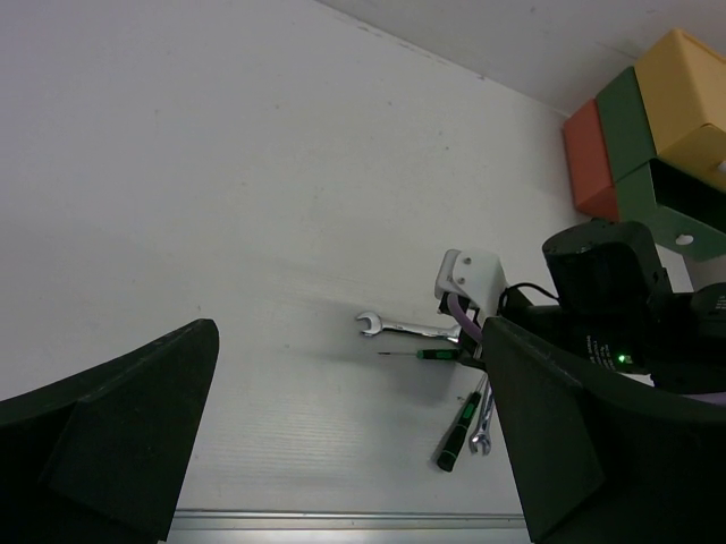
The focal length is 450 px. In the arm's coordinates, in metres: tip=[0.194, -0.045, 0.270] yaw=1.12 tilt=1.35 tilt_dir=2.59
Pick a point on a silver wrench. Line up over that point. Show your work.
Silver wrench: at (377, 323)
Going straight down, the gripper lands at: (232, 424)
Error right in the picture ≈ 0.139 m
Error up in the picture ≈ 0.113 m
Picture right, in the arm's axes = (cos(yaw), sin(yaw)) = (cos(1.12), sin(1.12)) = (0.436, 0.900)
Picture up, in the arm's axes = (-sin(yaw), cos(yaw)) = (-0.900, 0.436)
Move = error right × picture right + error up × picture up = 0.139 × (0.436, 0.900) + 0.113 × (-0.900, 0.436) = (-0.041, 0.174) m
New position = tip + move = (0.194, -0.045) + (-0.041, 0.174) = (0.153, 0.129) m
Distance to move = √((-0.041)² + 0.174²) = 0.179 m
Lined up before the move (within 0.02 m)? 0.179 ≥ 0.02, so no
